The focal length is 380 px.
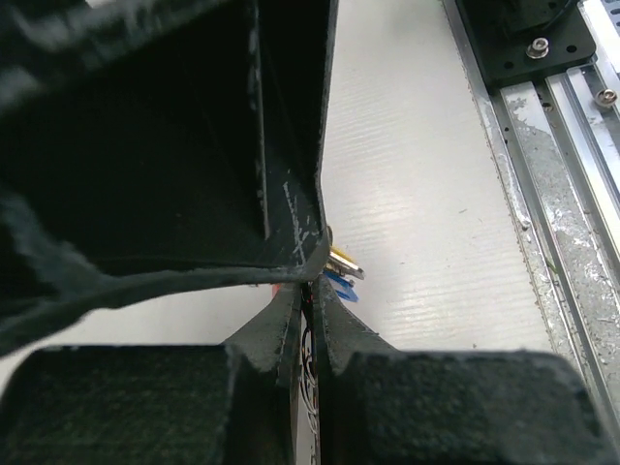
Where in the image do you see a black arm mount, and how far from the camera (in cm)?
(528, 39), 26.2 cm

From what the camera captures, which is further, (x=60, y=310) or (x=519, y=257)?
(x=519, y=257)

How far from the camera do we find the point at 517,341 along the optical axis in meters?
0.215

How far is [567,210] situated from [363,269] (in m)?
0.130

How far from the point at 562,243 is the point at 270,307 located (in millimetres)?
203

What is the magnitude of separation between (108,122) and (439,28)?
0.309m

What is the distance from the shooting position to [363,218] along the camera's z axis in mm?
260

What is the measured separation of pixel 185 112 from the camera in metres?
0.059

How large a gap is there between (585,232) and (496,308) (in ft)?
0.233

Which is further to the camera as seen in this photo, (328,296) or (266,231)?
(328,296)

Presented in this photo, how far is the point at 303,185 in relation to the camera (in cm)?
9.5

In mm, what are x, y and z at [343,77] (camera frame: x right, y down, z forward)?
(26, -126, 298)

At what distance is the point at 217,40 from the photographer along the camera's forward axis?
0.054 metres

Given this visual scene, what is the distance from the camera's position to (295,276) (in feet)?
0.320

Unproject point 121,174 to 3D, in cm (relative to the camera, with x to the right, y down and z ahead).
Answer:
(-2.5, -0.8, 5.1)

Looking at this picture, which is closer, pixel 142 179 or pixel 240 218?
pixel 142 179

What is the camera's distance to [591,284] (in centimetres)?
21.7

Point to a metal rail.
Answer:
(562, 194)

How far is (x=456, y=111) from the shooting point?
0.266 meters
